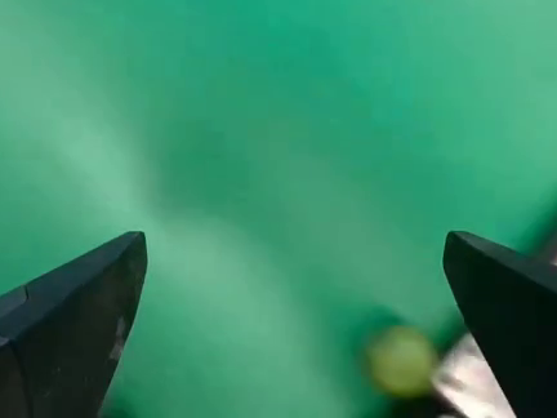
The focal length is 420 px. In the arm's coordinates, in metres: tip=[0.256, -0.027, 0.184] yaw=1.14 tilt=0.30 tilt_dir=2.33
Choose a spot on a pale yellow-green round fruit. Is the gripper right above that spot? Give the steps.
Pale yellow-green round fruit: pixel (401, 354)
Where the gripper would land: (251, 189)
Offset right in the picture ≈ 0.111 m
Offset up in the picture ≈ -0.123 m
Picture right, in the arm's axes = (cos(yaw), sin(yaw)) = (cos(1.14), sin(1.14)) = (0.418, 0.909)
Picture up, in the arm's axes = (-sin(yaw), cos(yaw)) = (-0.909, 0.418)
Move = offset right * picture right + offset up * picture up = 0.111 * (0.418, 0.909) + (-0.123) * (-0.909, 0.418) = (0.158, 0.049) m
New position = tip + move = (0.256, -0.027) + (0.158, 0.049) = (0.414, 0.022) m
Length of the move = sqrt(0.158^2 + 0.049^2) = 0.165 m
Lined up (within 0.02 m)? 0.165 >= 0.02, so no
